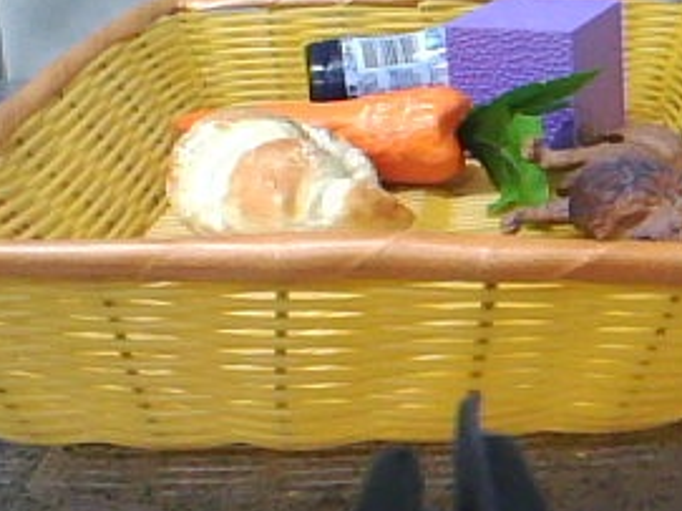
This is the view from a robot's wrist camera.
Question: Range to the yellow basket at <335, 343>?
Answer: Approx. 27.9 centimetres

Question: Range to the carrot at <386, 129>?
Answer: Approx. 50.7 centimetres

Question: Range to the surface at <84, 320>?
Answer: Approx. 28.1 centimetres

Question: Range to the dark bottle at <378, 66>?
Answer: Approx. 56.9 centimetres

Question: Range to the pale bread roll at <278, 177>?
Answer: Approx. 42.4 centimetres

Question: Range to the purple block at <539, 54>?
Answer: Approx. 50.7 centimetres

